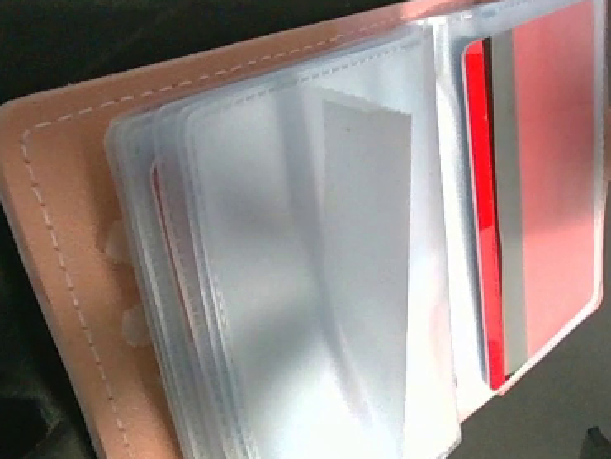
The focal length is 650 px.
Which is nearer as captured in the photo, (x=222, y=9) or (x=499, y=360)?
(x=222, y=9)

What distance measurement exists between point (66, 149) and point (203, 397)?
0.134 ft

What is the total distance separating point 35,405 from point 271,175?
4.7 cm

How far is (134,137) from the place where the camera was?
0.278 feet

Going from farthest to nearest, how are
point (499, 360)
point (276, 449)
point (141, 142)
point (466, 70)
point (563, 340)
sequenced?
point (563, 340), point (499, 360), point (466, 70), point (276, 449), point (141, 142)

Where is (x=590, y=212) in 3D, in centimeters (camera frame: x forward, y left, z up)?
(18.1, -8.1, 0.5)

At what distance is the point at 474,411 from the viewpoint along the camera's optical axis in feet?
0.572

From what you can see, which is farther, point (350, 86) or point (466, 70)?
point (466, 70)

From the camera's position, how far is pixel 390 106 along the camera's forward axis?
11.5 cm

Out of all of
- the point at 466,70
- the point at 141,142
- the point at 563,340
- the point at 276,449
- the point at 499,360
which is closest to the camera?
the point at 141,142

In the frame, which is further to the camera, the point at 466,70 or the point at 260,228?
the point at 466,70

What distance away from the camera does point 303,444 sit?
109 millimetres

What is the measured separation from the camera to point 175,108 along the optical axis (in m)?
0.087

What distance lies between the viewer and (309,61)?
102mm

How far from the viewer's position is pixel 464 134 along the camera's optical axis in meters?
0.133

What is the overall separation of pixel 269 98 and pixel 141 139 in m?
0.020

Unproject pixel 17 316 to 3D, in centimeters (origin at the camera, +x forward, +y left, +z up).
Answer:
(8.9, 3.9, -1.2)

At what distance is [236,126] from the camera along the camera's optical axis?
0.090m

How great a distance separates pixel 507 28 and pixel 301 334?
0.264 ft

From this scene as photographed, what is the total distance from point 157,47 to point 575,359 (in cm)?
17.6

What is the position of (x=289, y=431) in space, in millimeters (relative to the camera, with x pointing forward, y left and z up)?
(107, 3, -33)

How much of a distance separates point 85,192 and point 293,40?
4.2 cm

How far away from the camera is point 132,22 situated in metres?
0.092
